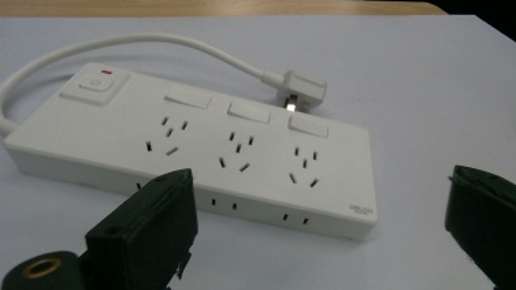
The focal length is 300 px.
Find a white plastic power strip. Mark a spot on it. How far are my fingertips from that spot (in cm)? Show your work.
Where the fingertips would meet: pixel (315, 184), depth ≈ 11.4 cm
White plastic power strip: pixel (127, 126), depth ≈ 18.2 cm
Forward = object depth - fingertip depth = 18.2 - 11.4 = 6.8 cm
Right of the fingertips ≈ -11.0 cm
Down from the fingertips ≈ -3.1 cm
Straight-line distance = √(forward² + right² + down²) = √(6.8² + (-11.0)² + (-3.1)²) = 13.3 cm
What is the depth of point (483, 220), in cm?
7.8
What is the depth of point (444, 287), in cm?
18.8
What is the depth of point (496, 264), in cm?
7.5
